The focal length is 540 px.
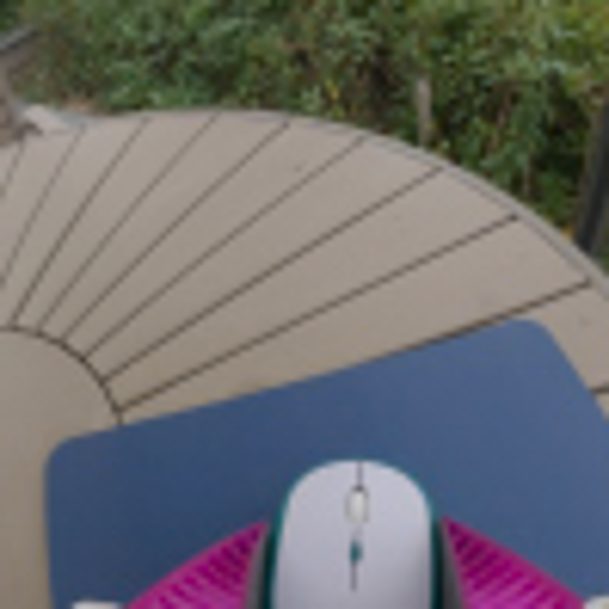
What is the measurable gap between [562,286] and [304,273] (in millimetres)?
149

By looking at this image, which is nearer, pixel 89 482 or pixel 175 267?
pixel 89 482

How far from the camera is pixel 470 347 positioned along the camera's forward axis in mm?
253

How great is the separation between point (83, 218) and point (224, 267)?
0.133m

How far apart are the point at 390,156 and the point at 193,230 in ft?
0.515

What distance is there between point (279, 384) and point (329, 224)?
0.124 meters

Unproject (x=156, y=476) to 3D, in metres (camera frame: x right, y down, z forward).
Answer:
(-0.065, 0.073, 0.218)

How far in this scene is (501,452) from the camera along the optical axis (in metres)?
0.212

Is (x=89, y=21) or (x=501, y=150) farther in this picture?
(x=89, y=21)

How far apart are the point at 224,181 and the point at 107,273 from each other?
0.113m

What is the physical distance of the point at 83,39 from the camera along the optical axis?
6.821 ft

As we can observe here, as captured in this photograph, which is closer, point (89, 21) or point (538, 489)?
point (538, 489)

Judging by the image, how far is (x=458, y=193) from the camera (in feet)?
1.154

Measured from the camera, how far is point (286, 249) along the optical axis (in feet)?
1.060

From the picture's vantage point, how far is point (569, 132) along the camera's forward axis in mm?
1178

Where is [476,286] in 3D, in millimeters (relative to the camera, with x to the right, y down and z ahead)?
(95, -11, 288)

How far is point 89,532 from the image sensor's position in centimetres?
20.1

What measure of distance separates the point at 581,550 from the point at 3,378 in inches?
11.80

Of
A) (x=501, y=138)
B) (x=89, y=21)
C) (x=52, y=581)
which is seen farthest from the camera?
(x=89, y=21)

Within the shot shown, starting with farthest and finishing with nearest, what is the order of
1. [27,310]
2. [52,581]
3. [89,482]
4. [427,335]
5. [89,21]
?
[89,21], [27,310], [427,335], [89,482], [52,581]

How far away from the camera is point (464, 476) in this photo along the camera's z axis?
0.677 feet

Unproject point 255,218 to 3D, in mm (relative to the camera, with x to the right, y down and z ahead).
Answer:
(-33, -56, 347)

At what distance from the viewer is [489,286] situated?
0.944 ft
